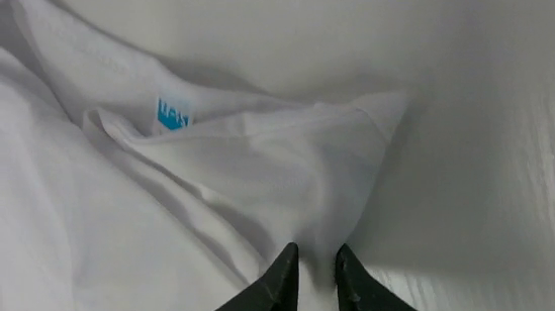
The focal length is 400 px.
The side of the gripper that the white cloth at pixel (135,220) is on is the left.
Looking down the gripper's axis, the fingertips are behind the white cloth by 28 millimetres.
